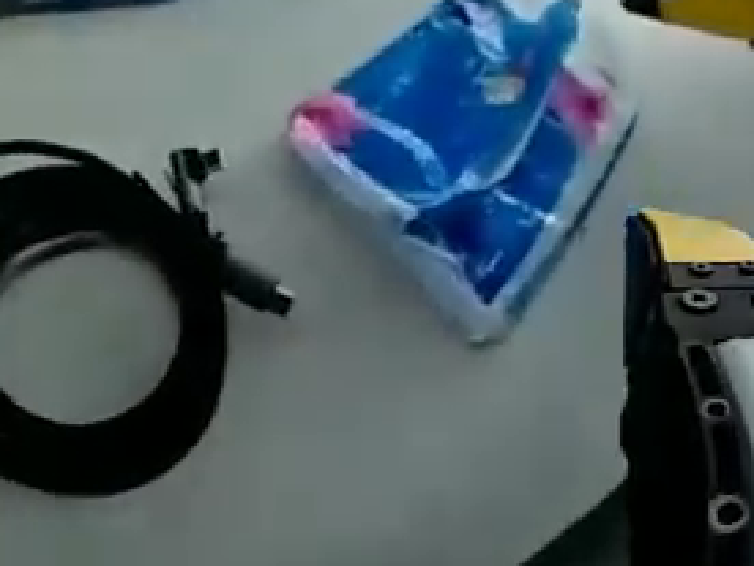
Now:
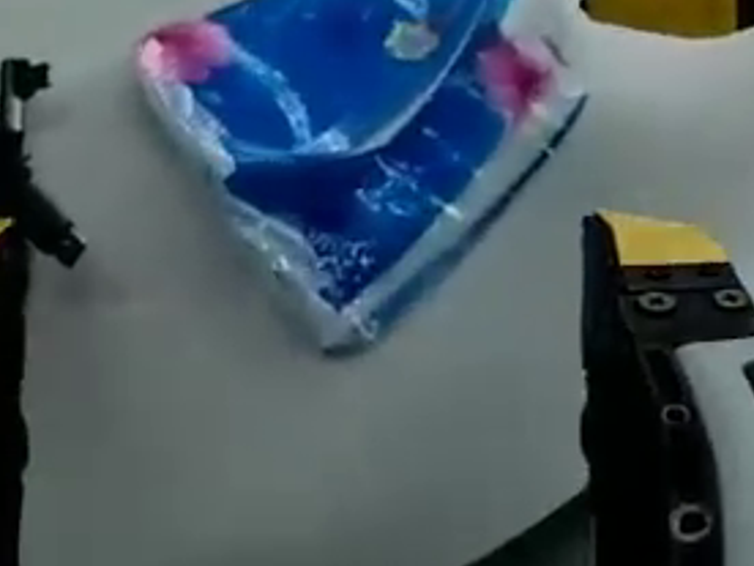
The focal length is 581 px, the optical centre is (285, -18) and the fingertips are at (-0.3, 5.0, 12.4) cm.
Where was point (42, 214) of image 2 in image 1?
[251, 280]
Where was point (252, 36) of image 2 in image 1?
[375, 101]
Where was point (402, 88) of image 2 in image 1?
[506, 129]
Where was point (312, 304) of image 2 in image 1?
[470, 309]
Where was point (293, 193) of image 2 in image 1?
[448, 225]
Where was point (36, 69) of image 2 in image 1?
[207, 155]
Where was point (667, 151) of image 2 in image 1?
[705, 150]
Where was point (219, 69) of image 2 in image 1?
[360, 134]
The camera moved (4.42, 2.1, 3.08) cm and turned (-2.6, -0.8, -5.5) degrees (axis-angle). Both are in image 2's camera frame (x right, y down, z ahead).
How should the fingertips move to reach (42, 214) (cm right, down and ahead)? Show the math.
Match in image 1: (251, 280)
Lens distortion: too large to triangulate
Depth by eye ~ 13.0 cm
Right of the camera ~ -6.2 cm
Down from the camera ~ 5.9 cm
From the fingertips = (right, down, depth) - fingertips = (-6.2, 5.9, 13.0) - (-0.3, 5.0, 12.4) = (-5.9, 0.9, 0.6) cm
Between the fingers? no
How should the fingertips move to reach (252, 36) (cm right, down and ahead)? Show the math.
Match in image 1: (375, 101)
Lens distortion: small
Corrected for the turn = (375, 101) rotated by (2.6, 0.8, 5.5) degrees = (372, 82)
Shift in x = 372 - 252 = 120 px
Pixels from centre = 372 - 285 = 87 px
Depth = (focal length * move right - pixels from centre * move ahead) / shift = (581 * 4.42 - 87 * 3.08) / 120 = (2568.02 - 267.96) / 120 = 2300.06 / 120 = 19.2 cm
Right of the camera = (x - centre x) * depth / focal length = (252 - 285) * 19.2 / 581 = -1.1 cm
Down from the camera = (y - centre y) * depth / focal length = (36 - (-18)) * 19.2 / 581 = 1.8 cm
From the fingertips = (right, down, depth) - fingertips = (-1.1, 1.8, 19.2) - (-0.3, 5.0, 12.4) = (-0.8, -3.2, 6.8) cm
Between the fingers? no
